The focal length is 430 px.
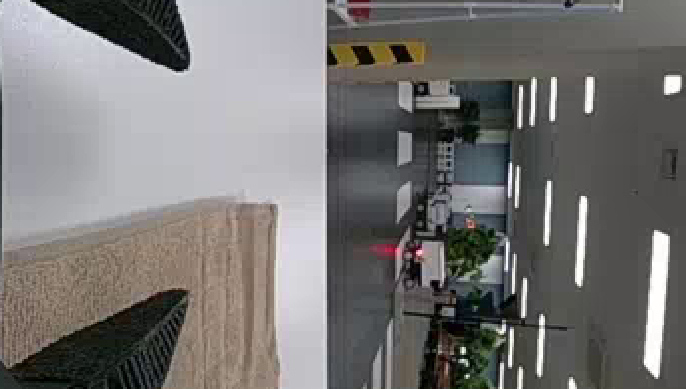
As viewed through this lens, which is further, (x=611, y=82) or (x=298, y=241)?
(x=611, y=82)

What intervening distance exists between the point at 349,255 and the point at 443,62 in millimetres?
2347

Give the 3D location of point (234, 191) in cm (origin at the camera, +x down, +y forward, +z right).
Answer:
(-0.3, 36.3, -9.0)

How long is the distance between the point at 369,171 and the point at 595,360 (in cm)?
368.6

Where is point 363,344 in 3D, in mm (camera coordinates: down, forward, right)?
(1630, 4728, 232)

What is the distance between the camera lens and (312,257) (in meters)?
0.543

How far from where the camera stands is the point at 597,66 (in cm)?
214.4

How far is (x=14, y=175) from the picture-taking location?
0.620 ft

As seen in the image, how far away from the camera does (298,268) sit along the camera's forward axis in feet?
1.649

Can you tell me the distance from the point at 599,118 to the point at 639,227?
6.228ft

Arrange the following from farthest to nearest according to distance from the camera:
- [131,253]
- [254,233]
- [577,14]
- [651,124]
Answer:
1. [651,124]
2. [577,14]
3. [254,233]
4. [131,253]

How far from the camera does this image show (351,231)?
4096mm

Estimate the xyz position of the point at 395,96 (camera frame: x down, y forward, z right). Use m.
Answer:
(-1.474, 6.373, 0.793)

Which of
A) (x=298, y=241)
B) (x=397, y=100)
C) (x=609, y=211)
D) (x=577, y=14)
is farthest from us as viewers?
(x=397, y=100)

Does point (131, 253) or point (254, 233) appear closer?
point (131, 253)

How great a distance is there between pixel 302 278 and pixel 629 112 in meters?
5.049

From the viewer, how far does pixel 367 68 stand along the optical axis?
7.643 feet

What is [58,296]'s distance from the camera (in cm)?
19.8

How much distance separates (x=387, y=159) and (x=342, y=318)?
2.650m

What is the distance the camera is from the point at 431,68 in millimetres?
2288

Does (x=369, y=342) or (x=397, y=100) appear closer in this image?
(x=369, y=342)

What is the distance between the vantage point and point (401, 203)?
7.280 meters

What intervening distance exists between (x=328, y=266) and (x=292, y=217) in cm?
300.9
